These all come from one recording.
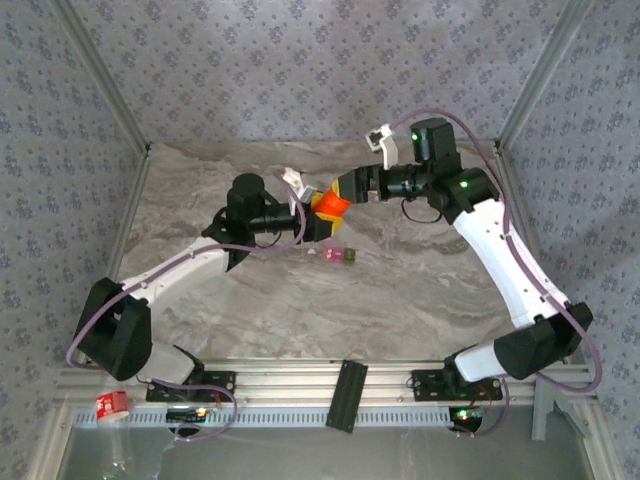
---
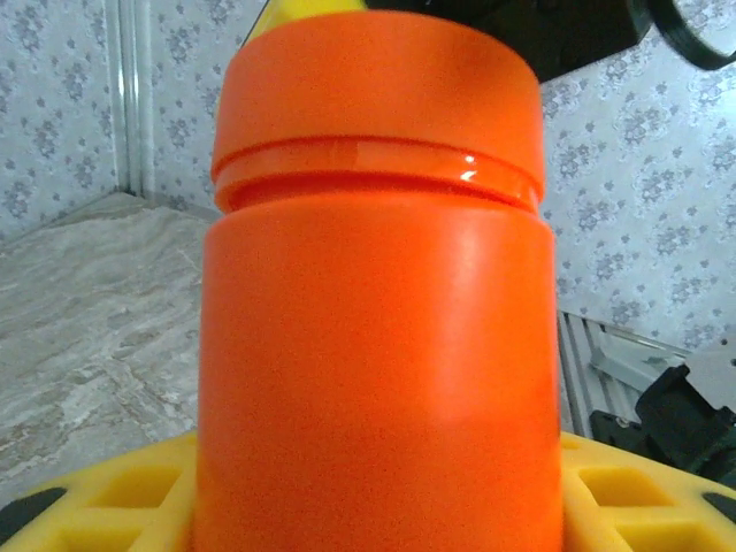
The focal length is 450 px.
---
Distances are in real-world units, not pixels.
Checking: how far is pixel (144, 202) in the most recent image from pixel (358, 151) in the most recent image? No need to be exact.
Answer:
about 75 cm
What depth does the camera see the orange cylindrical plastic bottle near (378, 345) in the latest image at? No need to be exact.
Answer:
about 5 cm
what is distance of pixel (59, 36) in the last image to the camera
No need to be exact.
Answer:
about 56 cm
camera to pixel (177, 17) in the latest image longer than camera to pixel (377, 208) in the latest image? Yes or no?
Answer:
yes
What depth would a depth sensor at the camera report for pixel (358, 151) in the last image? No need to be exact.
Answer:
about 5 cm
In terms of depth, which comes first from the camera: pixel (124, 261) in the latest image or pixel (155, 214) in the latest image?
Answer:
pixel (124, 261) in the latest image
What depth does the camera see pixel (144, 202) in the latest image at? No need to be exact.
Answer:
about 70 cm
